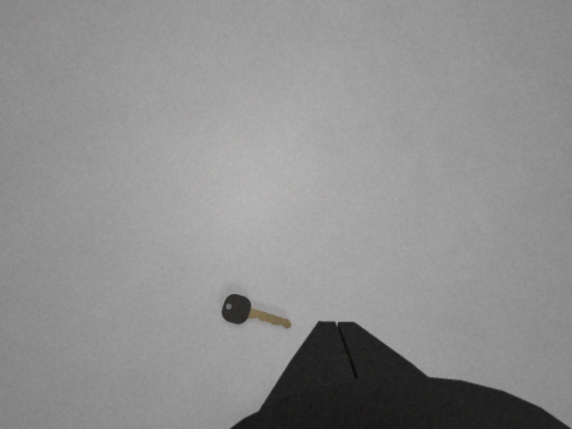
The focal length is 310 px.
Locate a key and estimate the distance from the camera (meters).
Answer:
[246,312], 0.225 meters

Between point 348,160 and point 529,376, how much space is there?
22.0cm

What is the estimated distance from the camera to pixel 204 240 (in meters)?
0.24

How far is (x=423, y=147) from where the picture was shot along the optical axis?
283 mm

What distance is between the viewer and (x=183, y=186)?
245mm

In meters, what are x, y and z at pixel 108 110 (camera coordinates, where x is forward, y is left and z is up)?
(0.253, 0.143, 0.084)

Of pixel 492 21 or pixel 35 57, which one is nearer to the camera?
pixel 35 57

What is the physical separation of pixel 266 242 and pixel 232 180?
57 millimetres

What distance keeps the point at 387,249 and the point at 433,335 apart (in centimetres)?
7.3

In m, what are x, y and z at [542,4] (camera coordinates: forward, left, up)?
(0.351, -0.286, 0.234)

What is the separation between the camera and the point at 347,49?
0.983 feet

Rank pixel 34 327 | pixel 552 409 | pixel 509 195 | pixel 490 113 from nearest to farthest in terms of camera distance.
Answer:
1. pixel 34 327
2. pixel 552 409
3. pixel 509 195
4. pixel 490 113

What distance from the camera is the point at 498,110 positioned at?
305mm

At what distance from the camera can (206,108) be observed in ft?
0.87

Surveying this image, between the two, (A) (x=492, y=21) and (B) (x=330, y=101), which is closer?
(B) (x=330, y=101)

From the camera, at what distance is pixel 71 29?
26.7 cm

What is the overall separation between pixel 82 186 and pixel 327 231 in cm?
18.9

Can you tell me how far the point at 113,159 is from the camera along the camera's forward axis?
0.24 m
